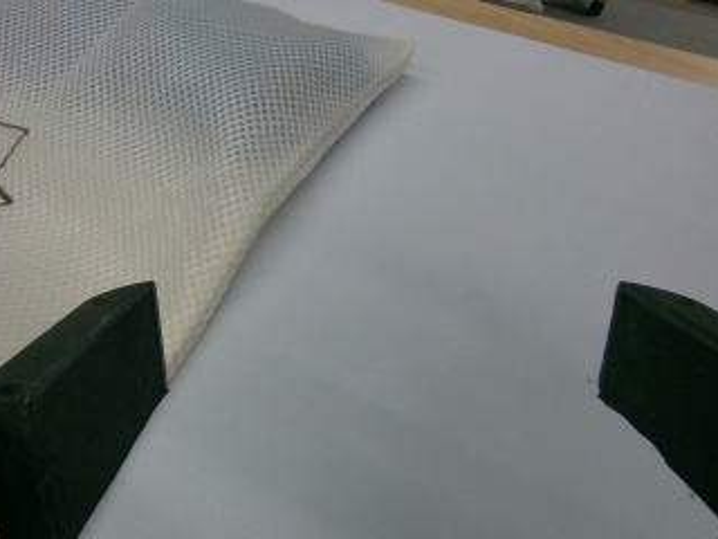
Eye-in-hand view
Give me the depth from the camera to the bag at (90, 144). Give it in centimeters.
22.6 cm

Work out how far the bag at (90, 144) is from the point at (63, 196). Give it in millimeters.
29 mm

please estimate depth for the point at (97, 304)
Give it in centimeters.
8.1 cm

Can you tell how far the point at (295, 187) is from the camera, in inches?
8.9 in

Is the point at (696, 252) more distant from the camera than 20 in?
nope

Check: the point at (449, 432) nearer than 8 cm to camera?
nope

